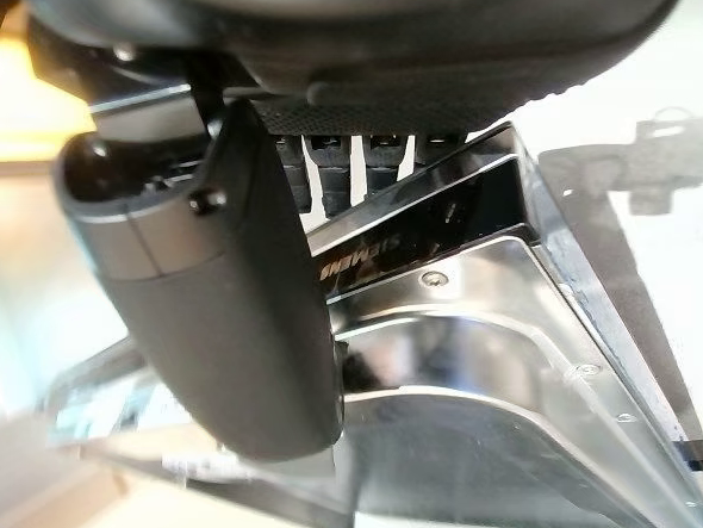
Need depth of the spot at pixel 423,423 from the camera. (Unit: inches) About 4.3 inches.
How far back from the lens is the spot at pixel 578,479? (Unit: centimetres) About 12.2 centimetres.
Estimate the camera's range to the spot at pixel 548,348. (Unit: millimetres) About 99 millimetres.
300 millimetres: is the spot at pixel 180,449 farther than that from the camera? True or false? False.
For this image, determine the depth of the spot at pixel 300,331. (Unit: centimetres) About 6.5 centimetres.
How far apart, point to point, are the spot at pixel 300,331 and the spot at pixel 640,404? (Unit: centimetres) About 11.9 centimetres.
